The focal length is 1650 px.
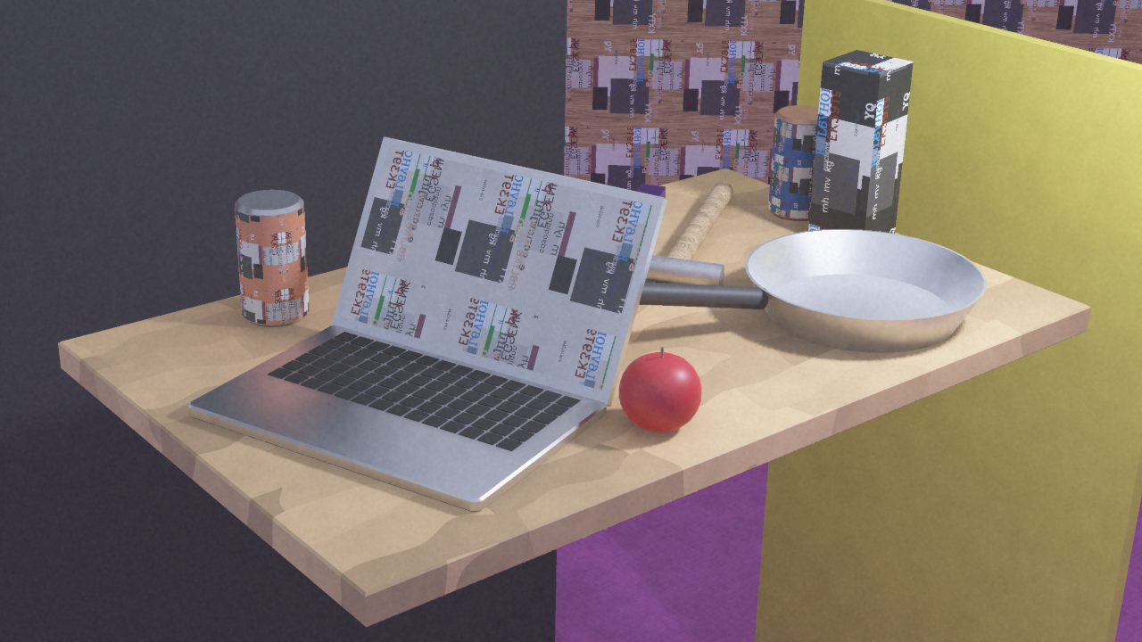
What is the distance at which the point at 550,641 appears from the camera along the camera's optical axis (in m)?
2.696

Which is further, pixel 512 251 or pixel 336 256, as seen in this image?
pixel 336 256

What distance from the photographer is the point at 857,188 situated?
5.920 ft

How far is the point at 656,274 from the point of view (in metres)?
1.729

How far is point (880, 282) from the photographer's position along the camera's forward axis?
1742 mm

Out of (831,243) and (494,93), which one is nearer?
(831,243)

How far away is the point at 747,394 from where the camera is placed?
4.931 ft

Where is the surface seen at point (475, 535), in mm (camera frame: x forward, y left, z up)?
(1272, 73, -165)

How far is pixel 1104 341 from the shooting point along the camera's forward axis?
186.2 centimetres

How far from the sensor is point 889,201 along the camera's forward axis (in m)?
1.842

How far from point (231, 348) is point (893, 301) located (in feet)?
2.188

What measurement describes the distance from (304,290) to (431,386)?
0.218 m

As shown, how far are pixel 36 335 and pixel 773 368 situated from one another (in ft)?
2.956

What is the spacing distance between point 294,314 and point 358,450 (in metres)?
0.291

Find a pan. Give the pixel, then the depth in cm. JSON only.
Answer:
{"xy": [848, 288], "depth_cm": 172.5}

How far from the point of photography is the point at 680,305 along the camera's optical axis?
1578 mm

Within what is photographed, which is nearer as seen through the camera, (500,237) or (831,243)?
(500,237)

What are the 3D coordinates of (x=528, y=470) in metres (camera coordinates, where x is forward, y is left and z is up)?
(1.355, 0.035, -0.123)
